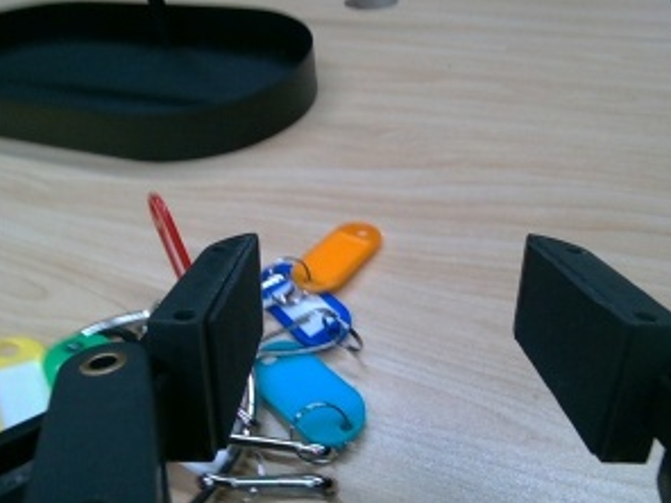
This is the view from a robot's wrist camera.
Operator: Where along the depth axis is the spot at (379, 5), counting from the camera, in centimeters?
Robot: 43.5
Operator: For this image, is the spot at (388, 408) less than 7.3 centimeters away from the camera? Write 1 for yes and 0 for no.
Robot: 0
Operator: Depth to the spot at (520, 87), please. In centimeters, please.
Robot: 30.8
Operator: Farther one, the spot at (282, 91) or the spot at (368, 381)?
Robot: spot at (282, 91)
